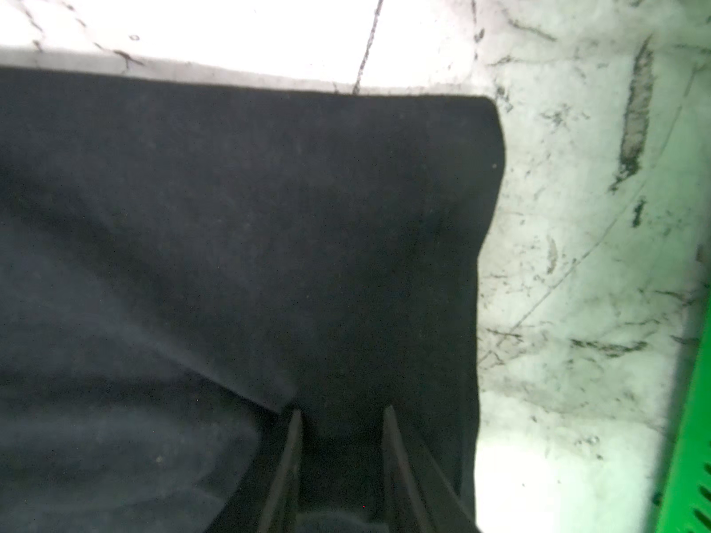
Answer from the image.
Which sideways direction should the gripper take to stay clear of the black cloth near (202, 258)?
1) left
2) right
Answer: 2
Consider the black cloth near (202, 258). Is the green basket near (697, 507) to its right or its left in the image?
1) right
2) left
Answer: 1
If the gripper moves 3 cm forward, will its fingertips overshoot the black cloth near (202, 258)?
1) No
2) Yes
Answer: 2
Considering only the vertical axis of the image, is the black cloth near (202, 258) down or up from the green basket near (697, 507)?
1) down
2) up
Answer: 2
